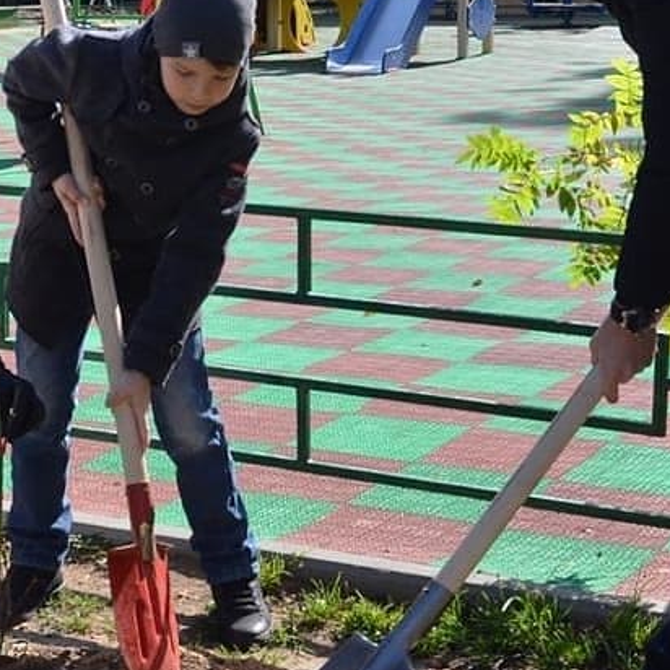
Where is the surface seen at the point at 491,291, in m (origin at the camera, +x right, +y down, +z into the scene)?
(0.64, -0.18, 6.96)

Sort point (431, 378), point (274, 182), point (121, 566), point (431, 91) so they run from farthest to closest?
point (431, 91)
point (274, 182)
point (431, 378)
point (121, 566)

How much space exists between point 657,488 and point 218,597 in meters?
1.54

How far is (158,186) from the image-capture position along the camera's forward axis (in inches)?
124

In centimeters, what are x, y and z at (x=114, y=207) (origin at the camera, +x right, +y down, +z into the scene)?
(-42, -25, 325)

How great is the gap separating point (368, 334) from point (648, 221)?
3.71m

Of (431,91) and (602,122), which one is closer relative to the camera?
(602,122)

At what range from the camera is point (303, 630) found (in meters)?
3.54

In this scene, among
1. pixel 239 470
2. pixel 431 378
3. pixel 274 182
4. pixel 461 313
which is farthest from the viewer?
pixel 274 182

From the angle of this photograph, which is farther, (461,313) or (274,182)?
(274,182)

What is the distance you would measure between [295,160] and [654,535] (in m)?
7.05

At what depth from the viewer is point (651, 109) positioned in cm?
248

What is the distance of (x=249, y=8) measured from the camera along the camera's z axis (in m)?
2.92

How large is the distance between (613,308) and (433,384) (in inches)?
117

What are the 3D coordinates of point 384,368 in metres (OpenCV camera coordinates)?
(0.17, 0.11, 5.82)

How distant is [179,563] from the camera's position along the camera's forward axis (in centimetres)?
388

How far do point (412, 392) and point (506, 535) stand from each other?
0.44 meters

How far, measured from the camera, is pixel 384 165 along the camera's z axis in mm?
10620

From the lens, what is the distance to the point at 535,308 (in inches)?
262

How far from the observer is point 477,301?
6.78m

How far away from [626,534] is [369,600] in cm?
85

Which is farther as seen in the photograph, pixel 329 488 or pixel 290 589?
pixel 329 488

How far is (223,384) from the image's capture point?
5.61 meters
